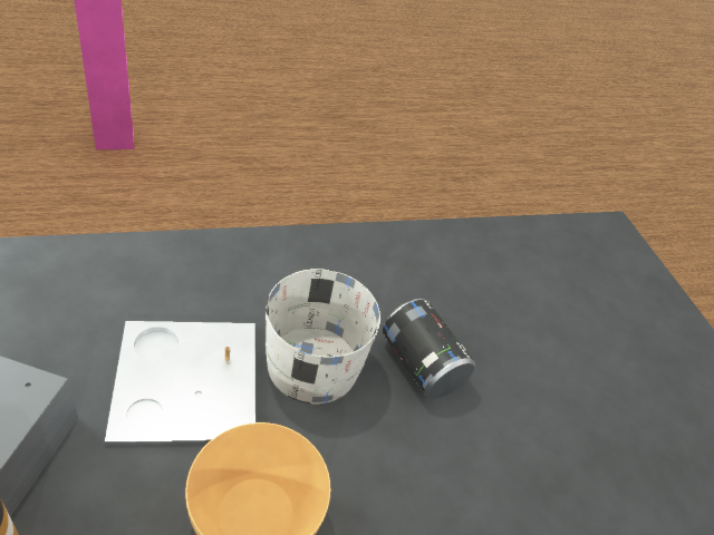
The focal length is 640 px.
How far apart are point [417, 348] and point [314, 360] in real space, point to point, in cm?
14.8
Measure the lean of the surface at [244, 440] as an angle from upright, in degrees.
16
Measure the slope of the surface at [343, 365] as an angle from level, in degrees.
87
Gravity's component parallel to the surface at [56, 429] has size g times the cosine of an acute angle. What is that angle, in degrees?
0
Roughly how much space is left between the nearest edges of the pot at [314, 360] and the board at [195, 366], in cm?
1.4
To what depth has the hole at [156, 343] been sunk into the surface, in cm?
0.8
